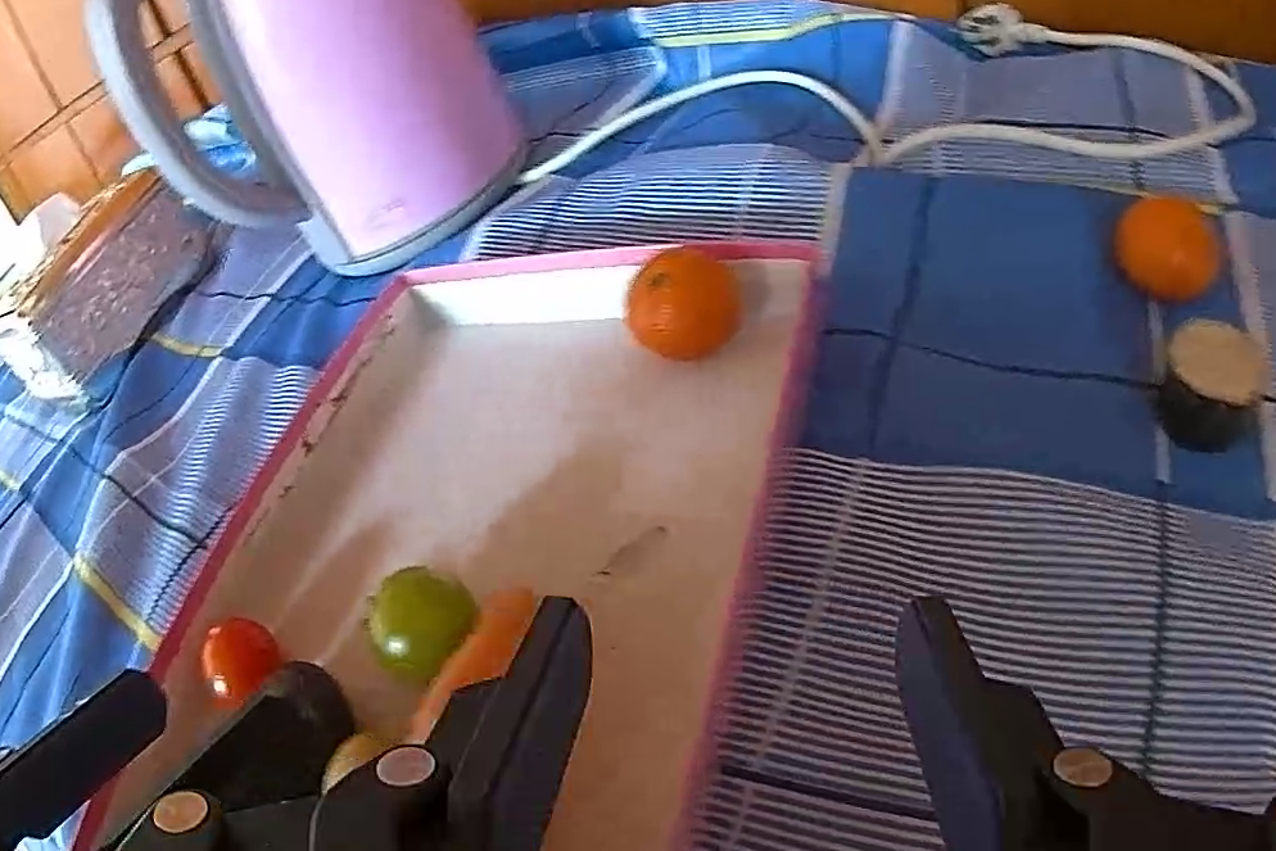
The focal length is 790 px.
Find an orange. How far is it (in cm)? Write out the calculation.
Position in the image: (683, 309)
Opposite edges: (635, 275), (732, 334)
Apparent size = √((732 - 635)² + (334 - 275)²) = 114 px
Actual size ≈ 3.8 cm
Depth = focal length · actual size / apparent size = 790 · 3.8 / 114 = 26.3 cm
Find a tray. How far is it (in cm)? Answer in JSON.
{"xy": [491, 430], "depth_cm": 27.6}
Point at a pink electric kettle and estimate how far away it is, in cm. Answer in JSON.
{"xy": [348, 66], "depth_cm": 31.7}
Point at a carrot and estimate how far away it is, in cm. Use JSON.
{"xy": [491, 628], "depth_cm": 19.2}
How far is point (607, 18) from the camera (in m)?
0.46
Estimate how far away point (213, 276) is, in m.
0.48
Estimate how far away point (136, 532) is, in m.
0.29
